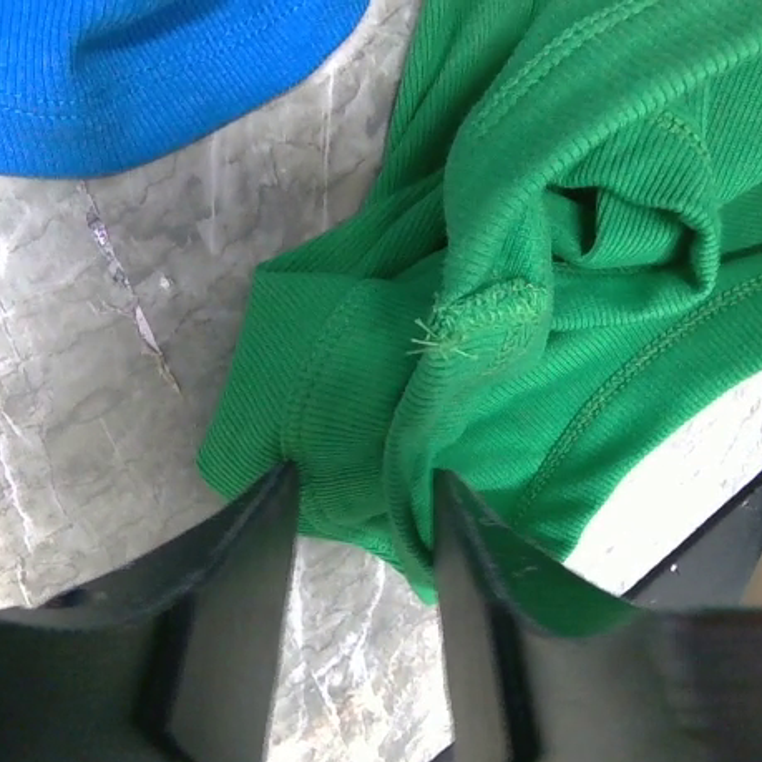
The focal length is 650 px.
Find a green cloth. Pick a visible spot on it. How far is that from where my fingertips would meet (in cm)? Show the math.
Where the fingertips would meet: pixel (363, 480), depth ~ 14.9 cm
Green cloth: pixel (633, 198), depth ~ 13.1 cm
Ahead = object depth - fingertip depth = 13.1 - 14.9 = -1.8 cm
Right of the fingertips ~ 5.5 cm
Down from the fingertips ~ -5.9 cm
Total distance = sqrt(ahead**2 + right**2 + down**2) = sqrt((-1.8)**2 + 5.5**2 + (-5.9)**2) = 8.3 cm
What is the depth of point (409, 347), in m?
0.132
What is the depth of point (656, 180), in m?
0.128
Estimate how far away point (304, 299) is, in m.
0.140
